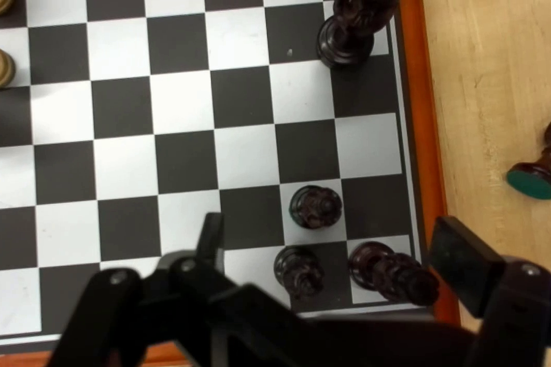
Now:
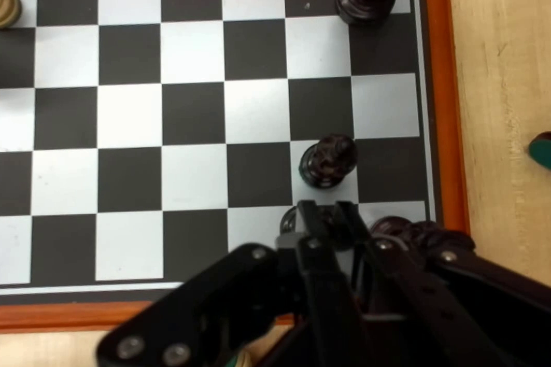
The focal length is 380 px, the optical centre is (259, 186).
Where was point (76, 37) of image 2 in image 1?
[70, 93]
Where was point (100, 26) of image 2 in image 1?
[92, 81]
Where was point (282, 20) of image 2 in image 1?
[266, 67]
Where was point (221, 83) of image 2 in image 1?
[211, 131]
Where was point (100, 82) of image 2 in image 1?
[96, 136]
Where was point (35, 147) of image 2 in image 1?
[37, 202]
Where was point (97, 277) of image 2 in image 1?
hidden
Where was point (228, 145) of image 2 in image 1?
[221, 191]
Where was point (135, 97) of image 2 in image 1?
[130, 148]
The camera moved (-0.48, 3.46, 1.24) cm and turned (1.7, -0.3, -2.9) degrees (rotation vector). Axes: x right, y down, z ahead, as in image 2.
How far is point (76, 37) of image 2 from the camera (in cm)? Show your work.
Match in image 1: (70, 93)
Lens distortion: small
Corrected for the turn = (70, 93) rotated by (-1.7, 0.3, 2.9) degrees = (78, 96)
Parallax in y = 96 - 37 = 59 px
Pixels from centre = 96 - 186 = -90 px
Depth = (focal length · move down - pixels from centre · move ahead) / parallax = (380 · 3.46 - (-90) · 1.24) / 59 = (1314.8 - (-111.6)) / 59 = 1426.4 / 59 = 24.2 cm
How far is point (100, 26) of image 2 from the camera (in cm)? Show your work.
Match in image 1: (92, 81)
Lens distortion: small
Corrected for the turn = (92, 81) rotated by (-1.7, 0.3, 2.9) degrees = (101, 85)
Parallax in y = 85 - 26 = 59 px
Pixels from centre = 85 - 186 = -101 px
Depth = (focal length · move down - pixels from centre · move ahead) / parallax = (380 · 3.46 - (-101) · 1.24) / 59 = (1314.8 - (-125.24)) / 59 = 1440.04 / 59 = 24.4 cm
